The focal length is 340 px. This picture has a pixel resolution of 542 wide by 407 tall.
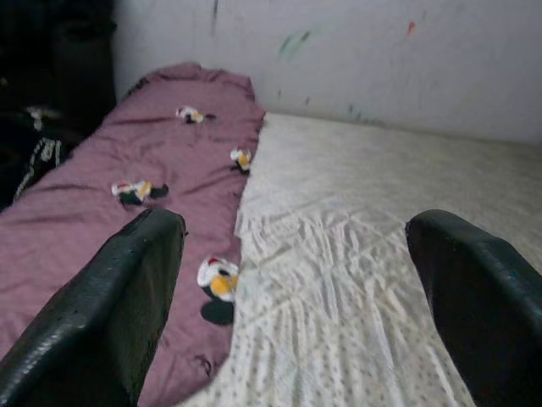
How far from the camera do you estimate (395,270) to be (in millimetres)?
685

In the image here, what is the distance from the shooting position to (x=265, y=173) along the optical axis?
0.97 meters

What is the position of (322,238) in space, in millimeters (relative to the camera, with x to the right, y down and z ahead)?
(111, 83, 746)

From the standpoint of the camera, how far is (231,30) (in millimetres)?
1287

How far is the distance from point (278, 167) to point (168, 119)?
1.294ft

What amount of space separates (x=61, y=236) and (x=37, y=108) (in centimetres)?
69.1

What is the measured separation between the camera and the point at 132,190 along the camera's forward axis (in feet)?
2.48

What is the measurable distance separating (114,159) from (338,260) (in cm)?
61.1

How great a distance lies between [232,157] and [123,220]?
1.189 feet

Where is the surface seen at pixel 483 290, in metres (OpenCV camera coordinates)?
(0.043, 0.018, 0.070)

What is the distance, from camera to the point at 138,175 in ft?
2.70

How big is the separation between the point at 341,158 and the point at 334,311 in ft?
2.05

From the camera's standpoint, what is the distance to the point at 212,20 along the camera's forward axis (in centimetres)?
127.3

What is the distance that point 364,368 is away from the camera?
500 mm

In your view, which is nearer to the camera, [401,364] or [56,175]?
[401,364]

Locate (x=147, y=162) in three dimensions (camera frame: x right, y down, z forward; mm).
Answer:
(-314, -96, 882)

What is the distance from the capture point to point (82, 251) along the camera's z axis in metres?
0.60

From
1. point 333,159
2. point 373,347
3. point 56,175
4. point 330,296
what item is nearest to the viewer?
point 373,347

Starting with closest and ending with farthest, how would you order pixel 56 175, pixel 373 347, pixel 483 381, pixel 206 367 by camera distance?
pixel 483 381 < pixel 206 367 < pixel 373 347 < pixel 56 175

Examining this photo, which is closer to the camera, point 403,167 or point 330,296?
point 330,296

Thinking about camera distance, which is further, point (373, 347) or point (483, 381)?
point (373, 347)

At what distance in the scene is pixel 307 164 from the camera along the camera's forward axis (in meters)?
1.05

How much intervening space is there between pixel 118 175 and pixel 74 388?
833mm
